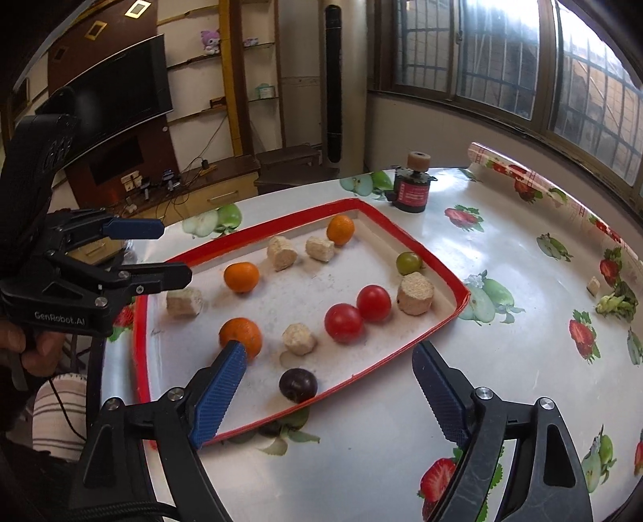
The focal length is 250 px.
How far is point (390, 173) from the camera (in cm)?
40.2
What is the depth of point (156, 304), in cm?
23.2
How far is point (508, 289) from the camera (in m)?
0.243
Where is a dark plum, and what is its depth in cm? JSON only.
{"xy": [298, 384], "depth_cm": 15.9}
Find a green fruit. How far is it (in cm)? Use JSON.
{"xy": [409, 262], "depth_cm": 24.7}
